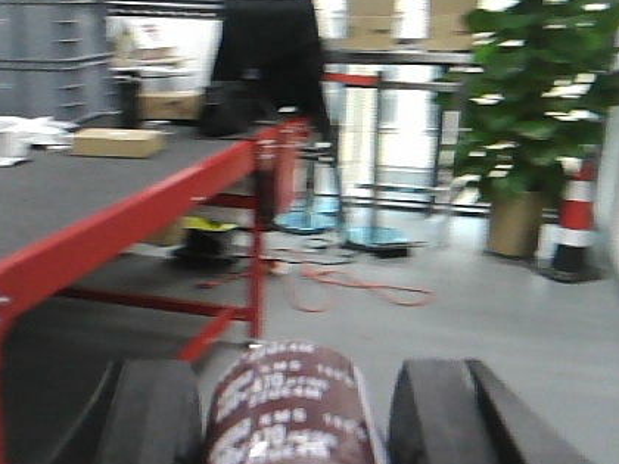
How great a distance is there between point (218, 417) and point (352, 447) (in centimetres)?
2.1

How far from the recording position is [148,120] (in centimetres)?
245.4

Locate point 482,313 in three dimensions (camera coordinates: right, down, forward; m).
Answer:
(0.658, 0.308, 2.801)

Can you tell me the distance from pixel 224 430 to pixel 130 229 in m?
1.464

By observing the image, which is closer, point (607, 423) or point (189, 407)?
point (189, 407)

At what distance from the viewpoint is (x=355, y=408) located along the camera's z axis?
102 mm

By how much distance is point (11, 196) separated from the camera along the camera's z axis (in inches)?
64.12

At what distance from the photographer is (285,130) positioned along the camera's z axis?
101.20 inches

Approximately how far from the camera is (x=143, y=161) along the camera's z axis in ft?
6.467

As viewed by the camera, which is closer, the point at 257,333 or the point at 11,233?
the point at 11,233

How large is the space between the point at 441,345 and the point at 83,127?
143.0 cm

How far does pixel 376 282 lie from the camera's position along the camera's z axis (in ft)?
10.089

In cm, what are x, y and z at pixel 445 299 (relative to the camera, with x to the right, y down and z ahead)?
(53.8, 26.8, 290.1)

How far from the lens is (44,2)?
2314 mm

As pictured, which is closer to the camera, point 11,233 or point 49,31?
point 11,233

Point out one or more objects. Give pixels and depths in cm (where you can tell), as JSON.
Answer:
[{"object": "cylindrical capacitor", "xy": [288, 460], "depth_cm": 8.8}, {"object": "striped traffic cone", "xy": [575, 217]}, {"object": "orange cable", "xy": [364, 285]}]

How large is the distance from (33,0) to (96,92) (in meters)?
0.392

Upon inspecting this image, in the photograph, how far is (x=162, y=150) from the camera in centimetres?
212.0
